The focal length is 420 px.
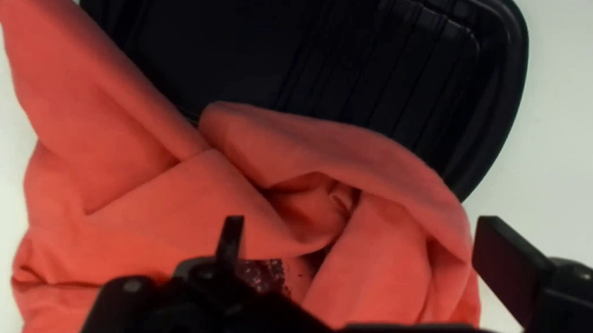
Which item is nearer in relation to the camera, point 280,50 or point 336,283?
point 336,283

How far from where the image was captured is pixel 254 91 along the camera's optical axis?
0.269 metres

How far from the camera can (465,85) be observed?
0.275 metres

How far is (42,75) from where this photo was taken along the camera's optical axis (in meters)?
0.209

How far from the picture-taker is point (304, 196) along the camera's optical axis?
23.5 centimetres

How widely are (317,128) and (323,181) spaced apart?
0.031 metres

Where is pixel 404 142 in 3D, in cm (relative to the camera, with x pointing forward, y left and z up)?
(27.6, -6.9, 1.5)

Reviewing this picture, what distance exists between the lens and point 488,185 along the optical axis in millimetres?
285

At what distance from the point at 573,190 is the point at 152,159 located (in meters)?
0.269

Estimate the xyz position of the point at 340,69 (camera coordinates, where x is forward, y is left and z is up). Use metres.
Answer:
(0.271, -0.028, 0.061)

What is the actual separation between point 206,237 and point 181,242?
16 mm

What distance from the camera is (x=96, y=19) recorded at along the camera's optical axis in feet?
0.773

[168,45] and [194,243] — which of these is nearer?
[194,243]

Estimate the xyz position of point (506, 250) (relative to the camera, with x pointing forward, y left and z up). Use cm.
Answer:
(13.9, -6.7, -2.7)

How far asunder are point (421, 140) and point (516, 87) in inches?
2.34

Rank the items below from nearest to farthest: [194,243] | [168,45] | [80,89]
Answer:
[80,89]
[194,243]
[168,45]

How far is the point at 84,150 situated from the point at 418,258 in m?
0.188

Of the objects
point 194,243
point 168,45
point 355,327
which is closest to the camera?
point 355,327

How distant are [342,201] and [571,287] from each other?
132 mm

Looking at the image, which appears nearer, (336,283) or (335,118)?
(336,283)

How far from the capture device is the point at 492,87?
0.257 metres

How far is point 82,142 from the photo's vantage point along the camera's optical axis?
22.8 centimetres

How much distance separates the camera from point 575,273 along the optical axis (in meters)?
0.117
